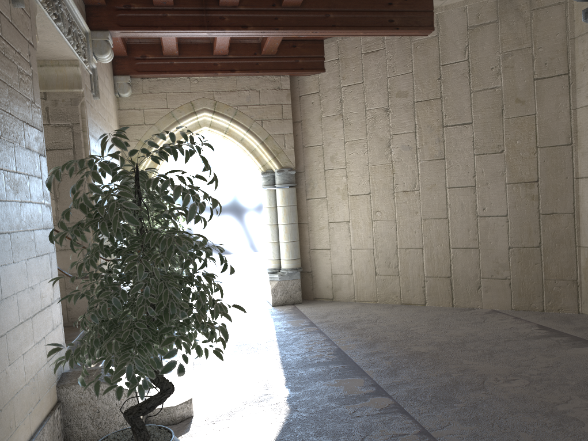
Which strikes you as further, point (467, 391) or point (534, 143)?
point (534, 143)

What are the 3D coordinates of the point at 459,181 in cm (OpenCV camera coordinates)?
(183, -44, 568)

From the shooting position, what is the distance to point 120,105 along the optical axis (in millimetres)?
6200

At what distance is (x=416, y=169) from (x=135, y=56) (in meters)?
3.54

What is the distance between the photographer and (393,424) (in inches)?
111

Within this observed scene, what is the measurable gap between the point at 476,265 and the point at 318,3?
3190 millimetres

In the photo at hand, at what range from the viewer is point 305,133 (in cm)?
675

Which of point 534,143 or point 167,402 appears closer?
point 167,402

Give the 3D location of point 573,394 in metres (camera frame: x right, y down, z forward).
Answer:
(1.72, 1.07, 3.09)

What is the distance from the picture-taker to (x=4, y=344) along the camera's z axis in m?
2.06

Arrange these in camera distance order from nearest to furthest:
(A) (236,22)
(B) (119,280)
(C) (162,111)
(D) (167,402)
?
(B) (119,280) < (D) (167,402) < (A) (236,22) < (C) (162,111)

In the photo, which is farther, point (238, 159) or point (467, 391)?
point (238, 159)

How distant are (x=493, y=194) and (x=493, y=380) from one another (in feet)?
8.59

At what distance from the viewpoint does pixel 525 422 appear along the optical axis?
2745 millimetres

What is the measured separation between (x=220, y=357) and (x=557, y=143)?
4396 mm

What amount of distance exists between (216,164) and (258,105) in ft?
6.58

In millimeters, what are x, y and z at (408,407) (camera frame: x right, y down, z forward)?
(697, 1136, 3052)

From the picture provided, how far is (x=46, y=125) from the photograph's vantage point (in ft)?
13.6

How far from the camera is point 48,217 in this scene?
2.86 metres

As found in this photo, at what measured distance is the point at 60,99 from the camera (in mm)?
4161

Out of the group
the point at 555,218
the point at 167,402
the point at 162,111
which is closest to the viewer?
the point at 167,402

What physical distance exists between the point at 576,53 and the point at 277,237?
3873 mm

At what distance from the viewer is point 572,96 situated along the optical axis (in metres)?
5.04
